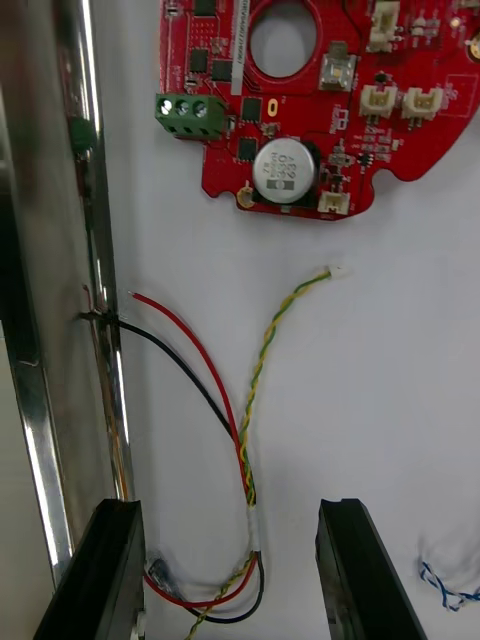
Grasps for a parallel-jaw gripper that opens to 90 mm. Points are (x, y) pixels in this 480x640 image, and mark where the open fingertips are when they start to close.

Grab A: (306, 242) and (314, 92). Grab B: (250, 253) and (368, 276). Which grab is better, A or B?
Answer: A

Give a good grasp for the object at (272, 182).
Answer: [[277, 238], [307, 97]]

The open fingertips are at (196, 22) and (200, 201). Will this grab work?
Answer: Yes

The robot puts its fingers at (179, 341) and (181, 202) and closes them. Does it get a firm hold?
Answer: No

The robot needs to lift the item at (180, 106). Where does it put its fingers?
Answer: [[196, 55], [197, 175]]

